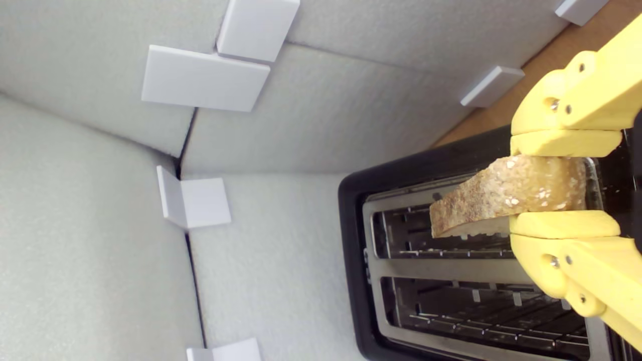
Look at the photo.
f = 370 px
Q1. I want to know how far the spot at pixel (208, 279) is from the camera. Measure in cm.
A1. 50.7 cm

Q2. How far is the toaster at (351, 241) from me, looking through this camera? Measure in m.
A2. 0.489 m

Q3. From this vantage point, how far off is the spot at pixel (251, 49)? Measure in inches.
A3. 15.5 in

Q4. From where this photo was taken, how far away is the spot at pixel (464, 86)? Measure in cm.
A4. 57.5 cm

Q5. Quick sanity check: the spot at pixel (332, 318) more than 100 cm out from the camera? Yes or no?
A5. No

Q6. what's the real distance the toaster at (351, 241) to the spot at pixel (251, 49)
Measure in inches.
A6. 10.4 in

